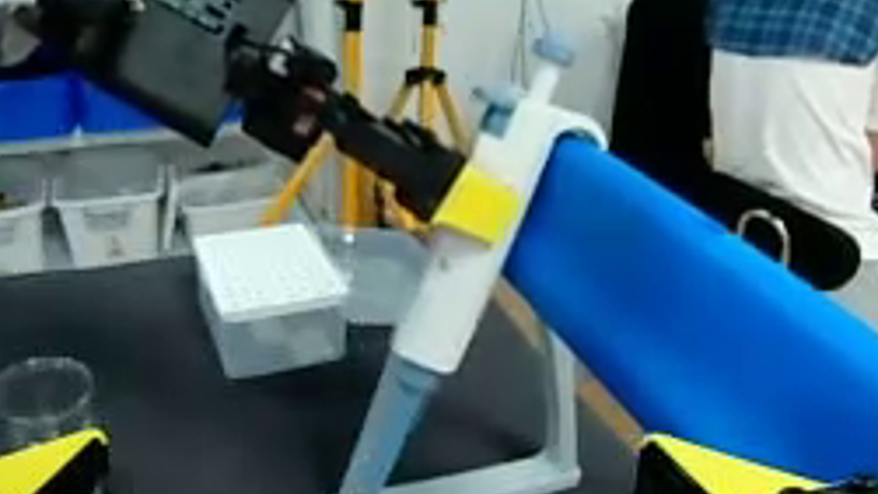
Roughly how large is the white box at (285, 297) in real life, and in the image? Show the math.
Real size ≈ 10.8 cm
Endpoints: (206, 311), (344, 287)
Size in the image = √((344 - 206)² + (311 - 287)²) = 140 px
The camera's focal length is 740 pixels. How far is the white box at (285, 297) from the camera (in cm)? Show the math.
Depth = focal length · real size / size in the image = 740 · 10.8 / 140 = 57.1 cm
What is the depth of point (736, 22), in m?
1.124
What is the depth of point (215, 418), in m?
0.514
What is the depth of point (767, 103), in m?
1.057
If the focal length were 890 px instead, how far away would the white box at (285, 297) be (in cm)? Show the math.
Depth = focal length · real size / size in the image = 890 · 10.8 / 140 = 68.7 cm
